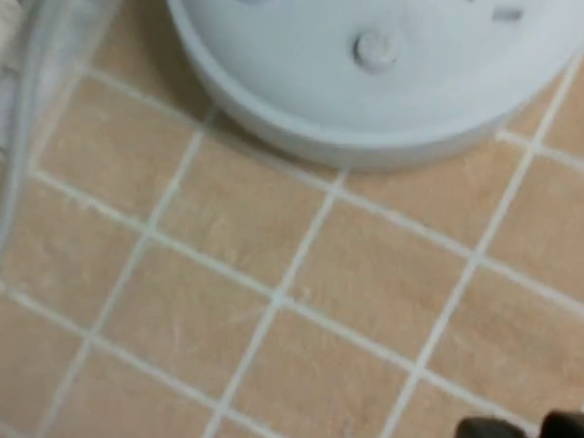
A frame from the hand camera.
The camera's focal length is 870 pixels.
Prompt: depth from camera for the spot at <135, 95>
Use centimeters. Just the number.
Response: 29.0

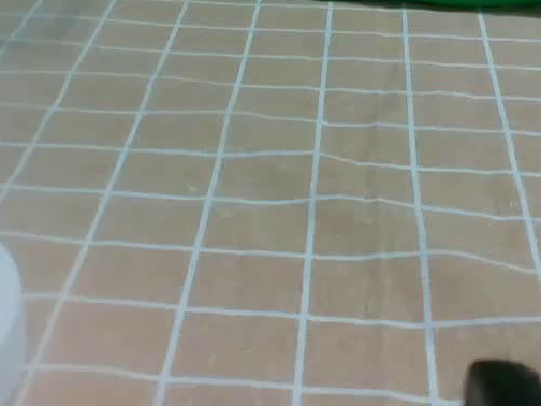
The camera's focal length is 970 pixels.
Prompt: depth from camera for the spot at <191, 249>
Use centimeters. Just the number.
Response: 42.5

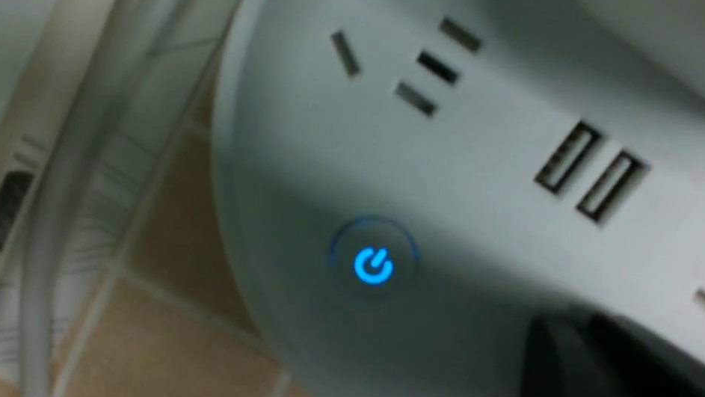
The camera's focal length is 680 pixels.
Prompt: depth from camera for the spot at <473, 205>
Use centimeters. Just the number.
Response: 11.9

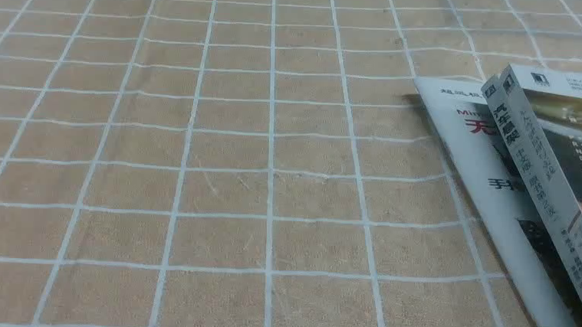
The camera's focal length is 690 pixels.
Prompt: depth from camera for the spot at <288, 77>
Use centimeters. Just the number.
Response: 47.6

